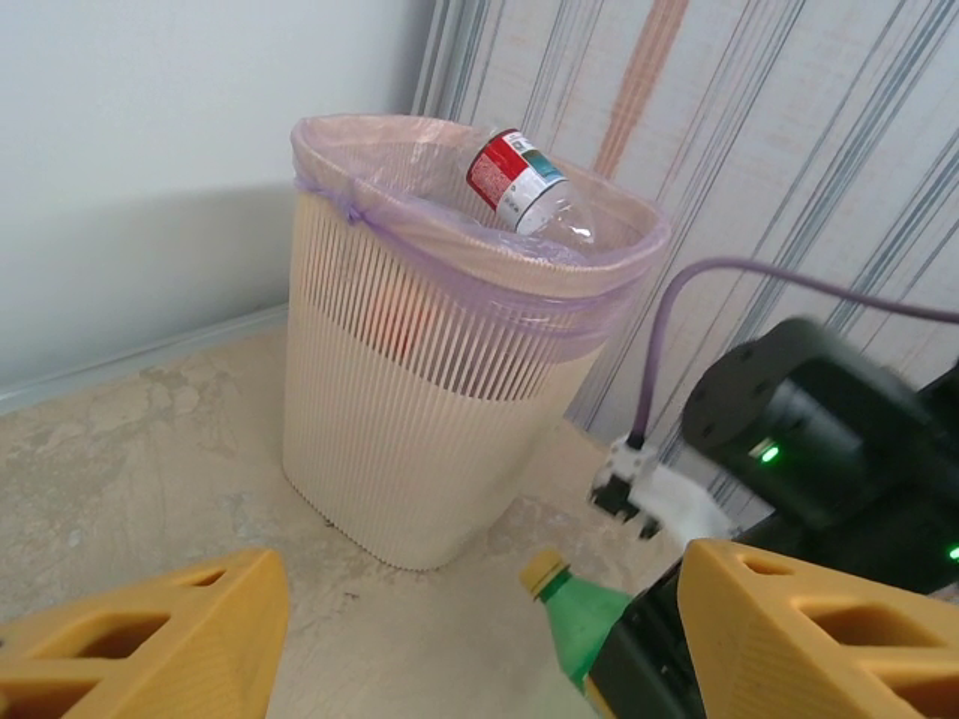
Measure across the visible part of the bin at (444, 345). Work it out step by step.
True size ~ 21.8 cm
Opposite edges: (291, 269), (566, 406)
Size in the image = sqrt((566 - 291)**2 + (406 - 269)**2) = 307 px
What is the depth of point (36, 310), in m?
0.583
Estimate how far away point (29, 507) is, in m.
0.436
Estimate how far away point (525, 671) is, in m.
0.441
